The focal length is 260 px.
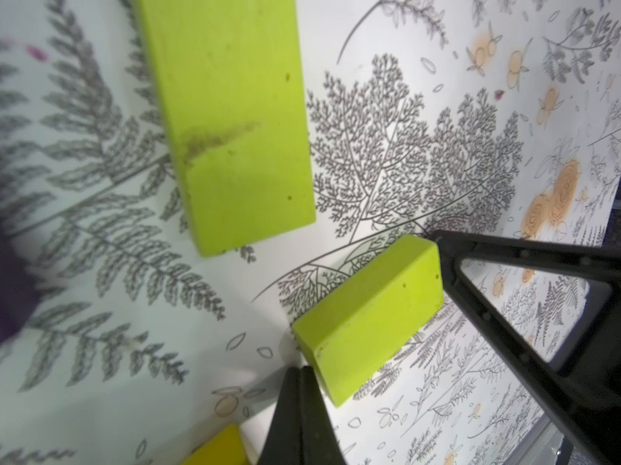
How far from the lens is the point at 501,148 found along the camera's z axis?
0.455 feet

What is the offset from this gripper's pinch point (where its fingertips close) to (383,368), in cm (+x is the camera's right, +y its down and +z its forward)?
(4.0, 1.1, 3.2)

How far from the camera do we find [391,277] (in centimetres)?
9.5

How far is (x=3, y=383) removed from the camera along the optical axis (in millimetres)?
51

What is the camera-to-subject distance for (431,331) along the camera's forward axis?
0.471 feet

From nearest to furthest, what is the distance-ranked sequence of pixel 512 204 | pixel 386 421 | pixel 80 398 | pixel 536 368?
pixel 80 398 → pixel 536 368 → pixel 386 421 → pixel 512 204

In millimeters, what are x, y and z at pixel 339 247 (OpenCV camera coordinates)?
(10, 5, 94)

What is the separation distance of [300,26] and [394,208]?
6.6 cm

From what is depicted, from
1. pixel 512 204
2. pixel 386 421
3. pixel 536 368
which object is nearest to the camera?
pixel 536 368

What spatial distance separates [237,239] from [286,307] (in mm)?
38

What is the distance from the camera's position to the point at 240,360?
0.270 ft

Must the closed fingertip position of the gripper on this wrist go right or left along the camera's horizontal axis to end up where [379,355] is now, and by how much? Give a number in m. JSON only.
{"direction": "right", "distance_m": 0.031}

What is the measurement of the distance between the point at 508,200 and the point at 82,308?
0.194m

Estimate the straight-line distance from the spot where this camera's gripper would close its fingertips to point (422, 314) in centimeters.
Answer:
5.4

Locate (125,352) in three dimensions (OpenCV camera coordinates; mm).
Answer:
(-47, 28, 63)

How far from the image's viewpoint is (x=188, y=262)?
6.7 cm

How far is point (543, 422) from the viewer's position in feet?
1.130

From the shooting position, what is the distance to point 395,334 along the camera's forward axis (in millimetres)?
100

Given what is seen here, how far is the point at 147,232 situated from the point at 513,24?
16.5 centimetres

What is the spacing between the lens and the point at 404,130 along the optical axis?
98 mm

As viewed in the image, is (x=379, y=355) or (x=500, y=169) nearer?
(x=379, y=355)

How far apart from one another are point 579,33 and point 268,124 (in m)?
0.206

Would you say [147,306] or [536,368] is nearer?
[147,306]

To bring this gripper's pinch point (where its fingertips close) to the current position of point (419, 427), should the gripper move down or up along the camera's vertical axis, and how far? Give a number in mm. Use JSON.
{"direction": "down", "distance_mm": 60}

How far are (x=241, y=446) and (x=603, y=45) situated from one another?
0.286 metres

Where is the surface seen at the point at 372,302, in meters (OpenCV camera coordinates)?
(0.021, 0.022, 0.091)

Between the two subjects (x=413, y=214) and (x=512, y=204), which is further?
(x=512, y=204)
